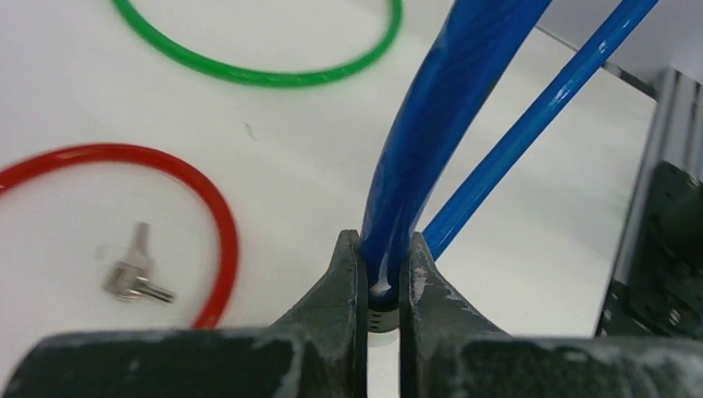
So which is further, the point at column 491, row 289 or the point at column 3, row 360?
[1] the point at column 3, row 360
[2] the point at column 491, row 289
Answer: [2] the point at column 491, row 289
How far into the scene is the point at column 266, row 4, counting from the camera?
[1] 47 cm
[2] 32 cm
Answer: [1] 47 cm
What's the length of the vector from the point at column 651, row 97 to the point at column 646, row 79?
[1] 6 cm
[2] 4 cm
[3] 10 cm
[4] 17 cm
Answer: [1] 6 cm
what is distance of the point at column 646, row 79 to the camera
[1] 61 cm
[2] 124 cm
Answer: [1] 61 cm
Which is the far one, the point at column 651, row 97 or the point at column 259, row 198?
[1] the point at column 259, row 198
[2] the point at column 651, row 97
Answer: [2] the point at column 651, row 97
